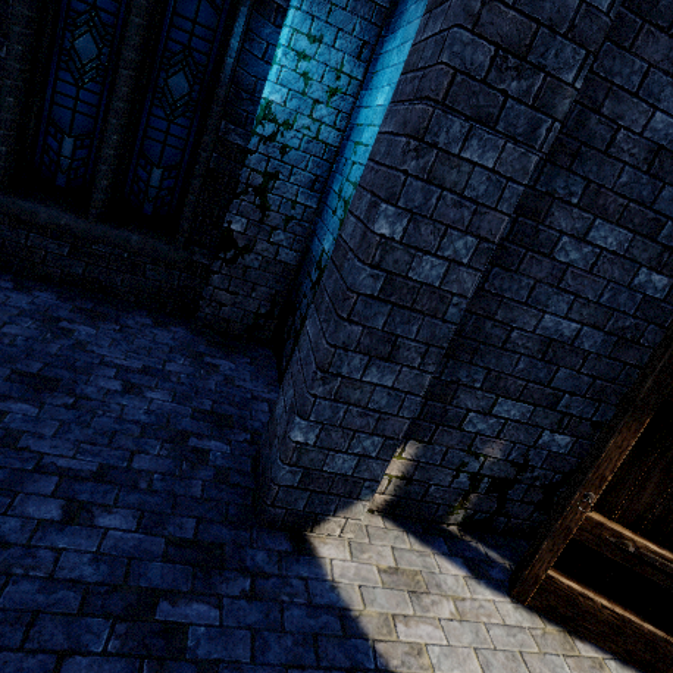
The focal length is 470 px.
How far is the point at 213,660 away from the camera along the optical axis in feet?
8.44

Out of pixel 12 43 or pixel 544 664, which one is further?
pixel 12 43

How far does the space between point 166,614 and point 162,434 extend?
157 cm

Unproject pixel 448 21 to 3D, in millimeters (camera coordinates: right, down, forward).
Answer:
(613, -1718, 2455)

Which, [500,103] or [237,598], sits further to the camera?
[237,598]

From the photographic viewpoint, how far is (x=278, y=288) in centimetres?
590

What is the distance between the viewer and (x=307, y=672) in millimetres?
2698

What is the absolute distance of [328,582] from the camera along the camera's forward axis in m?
3.27

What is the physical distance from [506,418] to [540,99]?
2.39 metres

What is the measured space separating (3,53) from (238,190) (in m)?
2.64

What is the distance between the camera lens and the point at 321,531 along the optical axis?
11.9 feet

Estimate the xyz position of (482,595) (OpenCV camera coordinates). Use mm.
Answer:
(1118, 1961, 3687)

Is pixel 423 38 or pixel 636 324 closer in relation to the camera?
pixel 423 38

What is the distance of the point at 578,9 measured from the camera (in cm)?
238

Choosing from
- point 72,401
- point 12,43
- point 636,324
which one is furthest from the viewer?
point 12,43

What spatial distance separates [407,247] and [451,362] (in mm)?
1138

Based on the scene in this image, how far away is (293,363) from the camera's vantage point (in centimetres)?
371

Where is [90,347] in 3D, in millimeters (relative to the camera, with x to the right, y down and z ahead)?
(-2448, 93, 4726)

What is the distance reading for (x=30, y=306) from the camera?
5.00 meters

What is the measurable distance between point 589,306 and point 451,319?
1.28 metres

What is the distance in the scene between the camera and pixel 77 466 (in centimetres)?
336

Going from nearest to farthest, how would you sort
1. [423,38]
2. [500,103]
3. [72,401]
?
1. [500,103]
2. [423,38]
3. [72,401]

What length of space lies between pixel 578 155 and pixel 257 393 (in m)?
3.68
